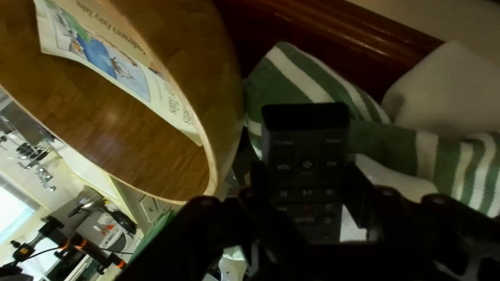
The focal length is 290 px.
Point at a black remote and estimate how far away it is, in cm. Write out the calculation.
Location: (304, 128)
Endpoints: (268, 174), (343, 173)
Apparent span = √((343 − 268)² + (174 − 173)²) = 75 px
Actual span ≈ 3.9 cm
Depth = focal length × actual span / apparent span = 290 × 3.9 / 75 = 15.1 cm
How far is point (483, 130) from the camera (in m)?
0.193
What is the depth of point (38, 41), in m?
0.294
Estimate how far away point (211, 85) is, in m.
0.173
